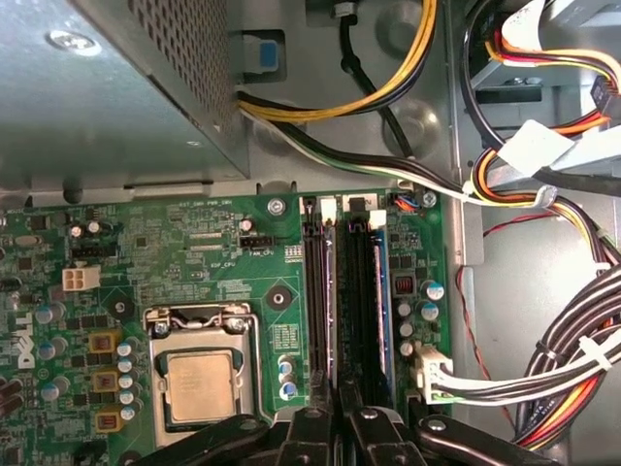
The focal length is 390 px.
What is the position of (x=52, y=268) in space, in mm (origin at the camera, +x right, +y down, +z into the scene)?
(-124, 15, 184)

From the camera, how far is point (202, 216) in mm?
186

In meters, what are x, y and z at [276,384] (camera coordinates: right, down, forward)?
(-0.016, 0.071, 0.186)

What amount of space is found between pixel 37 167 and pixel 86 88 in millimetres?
90

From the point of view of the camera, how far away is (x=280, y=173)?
0.645ft

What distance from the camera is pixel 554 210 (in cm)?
16.6

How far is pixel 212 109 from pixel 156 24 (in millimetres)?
47

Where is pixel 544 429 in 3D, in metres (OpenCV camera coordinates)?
(0.084, 0.068, 0.135)

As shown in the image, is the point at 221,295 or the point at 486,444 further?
the point at 221,295

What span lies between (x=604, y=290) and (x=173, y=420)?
18.7 cm

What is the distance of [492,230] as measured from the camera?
0.20m

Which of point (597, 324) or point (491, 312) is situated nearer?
point (597, 324)

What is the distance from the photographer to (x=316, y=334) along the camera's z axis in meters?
0.18

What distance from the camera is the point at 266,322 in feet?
0.61

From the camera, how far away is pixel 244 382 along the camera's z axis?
18.0 centimetres

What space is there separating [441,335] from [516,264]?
0.06 meters

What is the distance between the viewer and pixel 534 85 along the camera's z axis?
19.0 centimetres

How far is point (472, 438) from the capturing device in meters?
0.09

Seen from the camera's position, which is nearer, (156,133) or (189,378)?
(156,133)

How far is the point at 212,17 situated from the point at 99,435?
0.629ft

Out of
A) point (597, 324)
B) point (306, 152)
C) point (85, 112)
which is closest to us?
point (85, 112)

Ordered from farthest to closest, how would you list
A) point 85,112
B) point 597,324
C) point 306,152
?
point 306,152 > point 597,324 > point 85,112

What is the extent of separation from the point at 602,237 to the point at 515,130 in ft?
0.22
